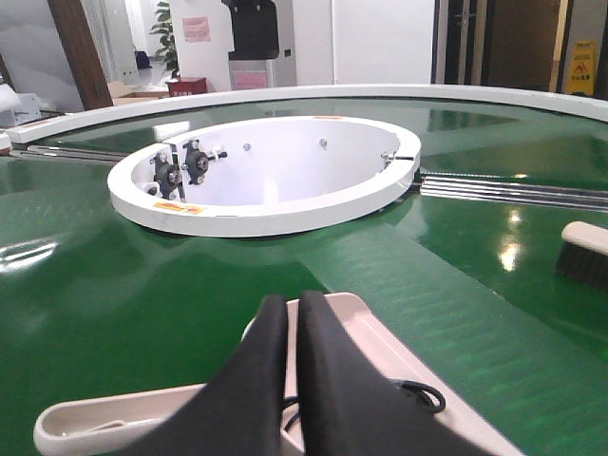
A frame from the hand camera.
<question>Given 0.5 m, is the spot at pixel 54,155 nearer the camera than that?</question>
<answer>No</answer>
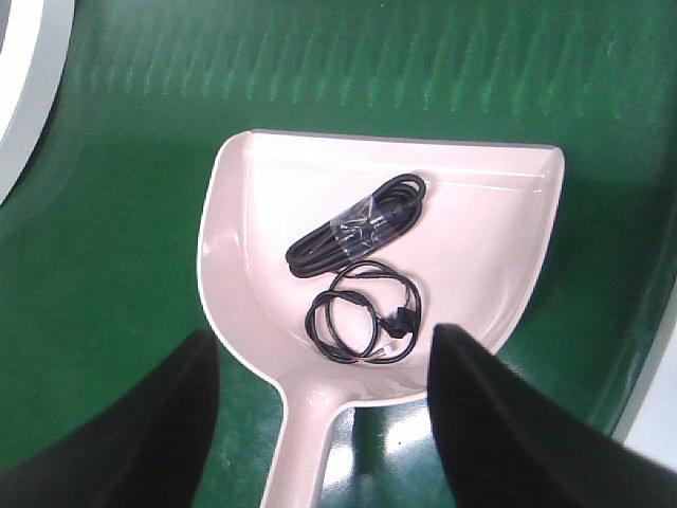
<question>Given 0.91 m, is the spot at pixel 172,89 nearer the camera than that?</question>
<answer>Yes</answer>
